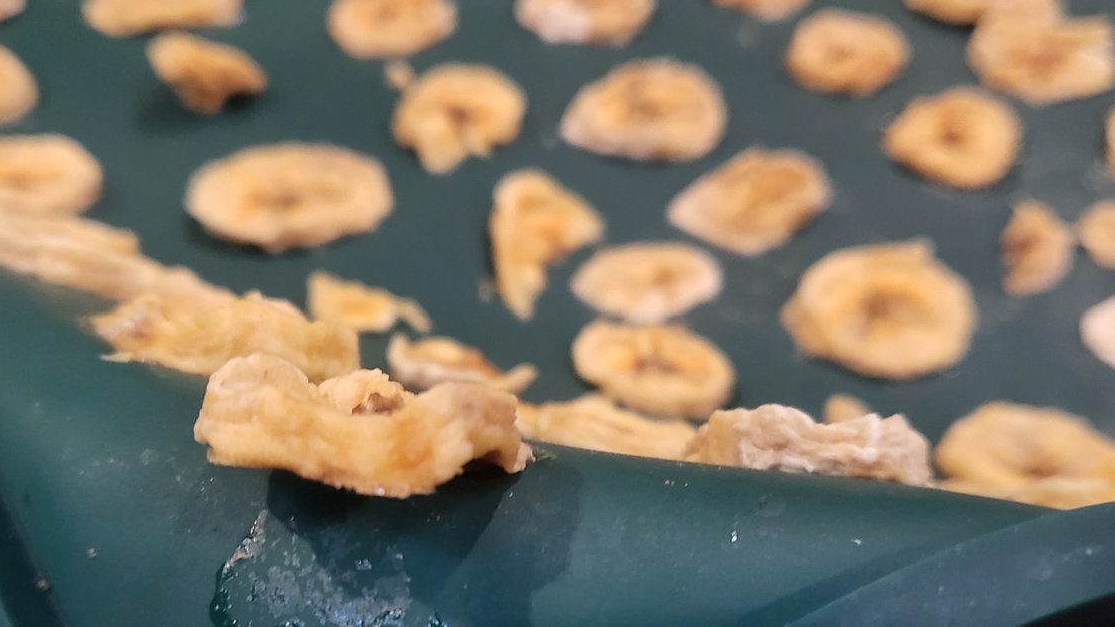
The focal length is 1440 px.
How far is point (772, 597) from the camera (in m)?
0.11
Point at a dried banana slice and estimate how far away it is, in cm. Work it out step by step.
Position in the image: (354, 426)
Edge pixels: (201, 413), (530, 449)
Size in pixels = sqrt((530 - 201)^2 + (449 - 413)^2) = 331 px
Physical size: about 2.5 cm
Depth = focal length * physical size / size in pixels = 1440 * 2.5 / 331 = 10.9 cm
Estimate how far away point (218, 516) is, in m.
0.11
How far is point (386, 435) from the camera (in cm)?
10.8
